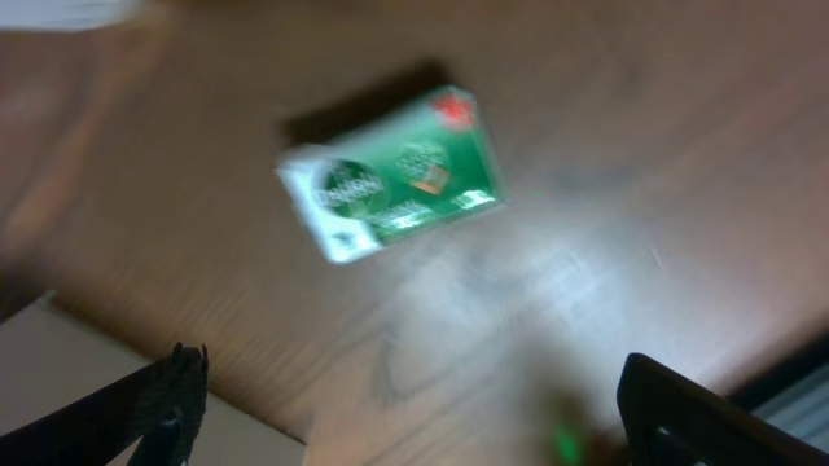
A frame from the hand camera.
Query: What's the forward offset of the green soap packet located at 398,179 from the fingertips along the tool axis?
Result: Approximately 10.4 cm.
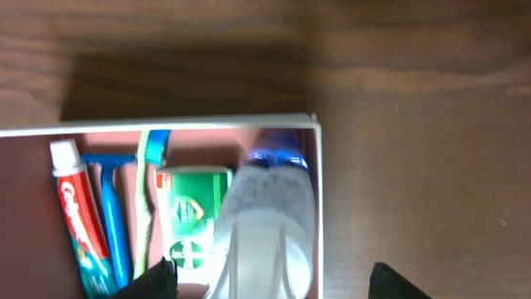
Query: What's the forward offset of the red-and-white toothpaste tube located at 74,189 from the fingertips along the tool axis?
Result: Approximately 12.8 cm.
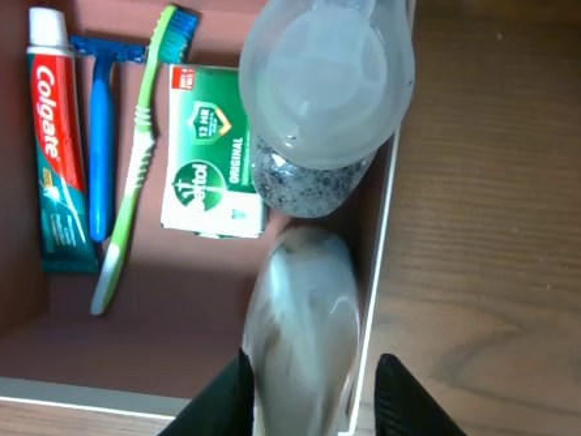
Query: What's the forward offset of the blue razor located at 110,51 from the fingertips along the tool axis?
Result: Approximately 17.6 cm.
